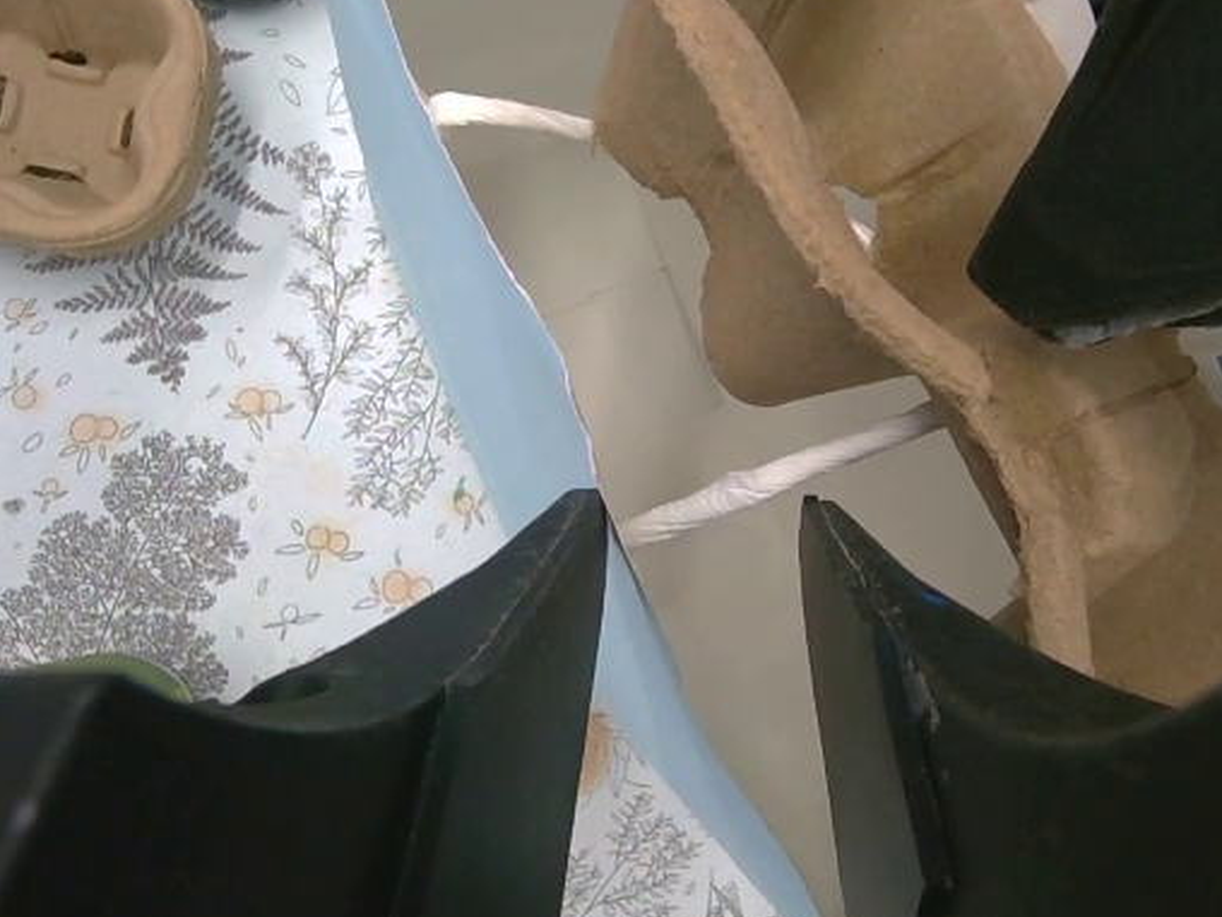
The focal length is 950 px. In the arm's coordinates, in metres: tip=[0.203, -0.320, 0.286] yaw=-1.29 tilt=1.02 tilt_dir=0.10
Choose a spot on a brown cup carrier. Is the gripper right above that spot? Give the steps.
Brown cup carrier: at (90, 71)
Where the gripper would land: (539, 516)
Gap right in the picture ≈ -0.173 m
Gap up in the picture ≈ 0.164 m
Picture right, in the arm's axes = (cos(yaw), sin(yaw)) = (cos(-1.29), sin(-1.29)) = (0.277, -0.961)
Picture up, in the arm's axes = (-sin(yaw), cos(yaw)) = (0.961, 0.277)
Move = gap right * picture right + gap up * picture up = -0.173 * (0.277, -0.961) + 0.164 * (0.961, 0.277) = (0.110, 0.212) m
Target = tip + move = (0.203, -0.320) + (0.110, 0.212) = (0.313, -0.108) m
Distance to move = sqrt(0.110^2 + 0.212^2) = 0.239 m
Lined up (within 0.02 m)? 0.239 >= 0.02, so no
